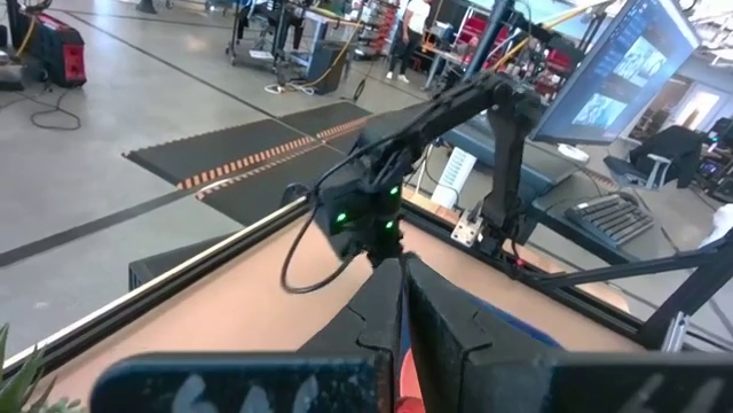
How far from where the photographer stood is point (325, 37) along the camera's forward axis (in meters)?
5.075

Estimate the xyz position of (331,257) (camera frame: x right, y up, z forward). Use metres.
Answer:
(-0.074, -0.090, 0.715)

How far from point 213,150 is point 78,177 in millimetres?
933

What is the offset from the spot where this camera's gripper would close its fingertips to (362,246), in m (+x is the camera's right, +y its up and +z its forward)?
(-0.022, -0.032, 0.435)

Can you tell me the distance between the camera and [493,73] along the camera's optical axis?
52.0 cm

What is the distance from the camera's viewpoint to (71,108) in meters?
2.775

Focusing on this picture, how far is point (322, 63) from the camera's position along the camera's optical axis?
4.960 metres

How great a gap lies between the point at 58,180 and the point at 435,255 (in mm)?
2259

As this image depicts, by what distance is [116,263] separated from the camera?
5.564ft

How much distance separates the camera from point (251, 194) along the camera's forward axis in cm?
252.4

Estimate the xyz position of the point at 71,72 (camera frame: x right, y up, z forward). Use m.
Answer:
(-2.469, 1.139, 3.034)

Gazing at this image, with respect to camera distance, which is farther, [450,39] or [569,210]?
[450,39]

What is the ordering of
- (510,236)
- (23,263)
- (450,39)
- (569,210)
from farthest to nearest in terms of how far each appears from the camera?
(450,39)
(23,263)
(569,210)
(510,236)

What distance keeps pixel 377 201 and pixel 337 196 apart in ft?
0.197

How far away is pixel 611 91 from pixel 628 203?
1.435 ft

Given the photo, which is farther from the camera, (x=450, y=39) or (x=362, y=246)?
(x=450, y=39)

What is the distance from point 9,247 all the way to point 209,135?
66.69 inches

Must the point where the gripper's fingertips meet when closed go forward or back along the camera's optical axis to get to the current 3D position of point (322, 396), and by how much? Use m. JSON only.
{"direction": "back", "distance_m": 0.074}

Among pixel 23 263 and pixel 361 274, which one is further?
pixel 23 263

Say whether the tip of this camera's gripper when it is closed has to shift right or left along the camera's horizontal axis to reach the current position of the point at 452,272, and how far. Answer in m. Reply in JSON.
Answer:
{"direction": "right", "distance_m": 0.165}

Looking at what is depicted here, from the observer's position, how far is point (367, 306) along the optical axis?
2.91 inches

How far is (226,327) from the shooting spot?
510 millimetres

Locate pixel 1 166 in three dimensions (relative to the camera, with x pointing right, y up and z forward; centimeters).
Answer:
(-201.0, 23.9, 200.7)

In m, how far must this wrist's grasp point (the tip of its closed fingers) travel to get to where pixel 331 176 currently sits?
0.380

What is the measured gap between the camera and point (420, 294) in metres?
0.084

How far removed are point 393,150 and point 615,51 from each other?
85.4 cm

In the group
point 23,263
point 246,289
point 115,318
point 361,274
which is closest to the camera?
point 115,318
